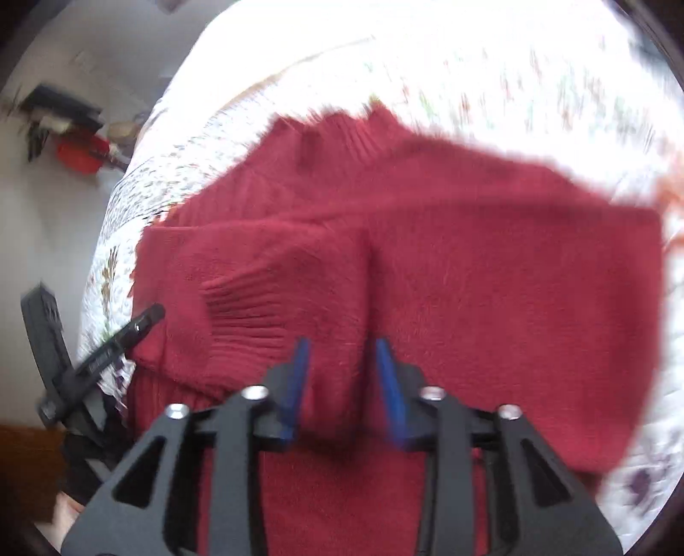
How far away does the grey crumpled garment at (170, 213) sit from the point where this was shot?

This image doesn't seem to have a grey crumpled garment in it.

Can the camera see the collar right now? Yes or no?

yes

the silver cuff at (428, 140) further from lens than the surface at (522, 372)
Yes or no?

I can't tell, because I don't see any silver cuff.

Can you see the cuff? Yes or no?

yes

